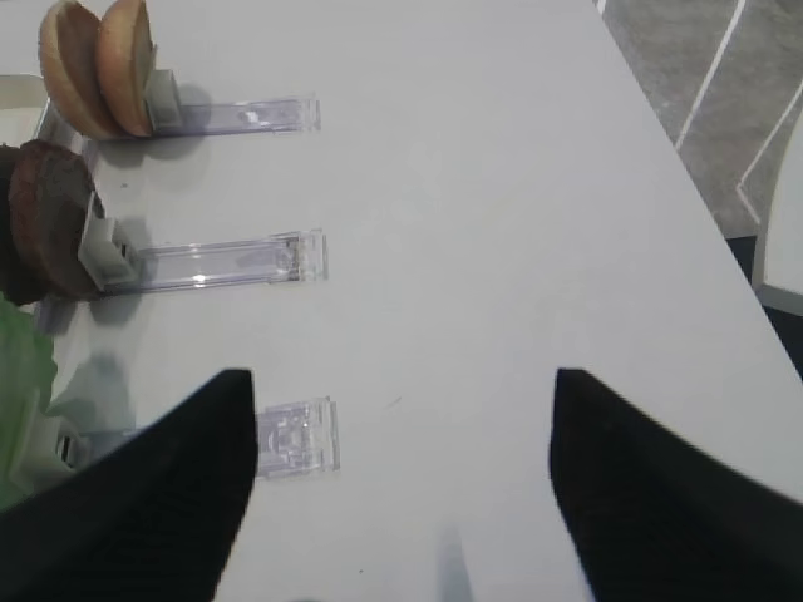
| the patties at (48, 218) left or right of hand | Left |
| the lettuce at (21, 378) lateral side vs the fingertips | Left |
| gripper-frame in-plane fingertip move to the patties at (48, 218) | Left: 18.8 cm and down: 2.2 cm |
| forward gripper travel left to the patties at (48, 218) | 21.5 cm |
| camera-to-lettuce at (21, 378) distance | 29.5 cm |
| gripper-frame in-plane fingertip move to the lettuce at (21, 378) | Left: 18.1 cm and down: 8.3 cm |
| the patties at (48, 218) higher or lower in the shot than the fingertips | Higher |
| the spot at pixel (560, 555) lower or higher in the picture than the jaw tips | Lower |
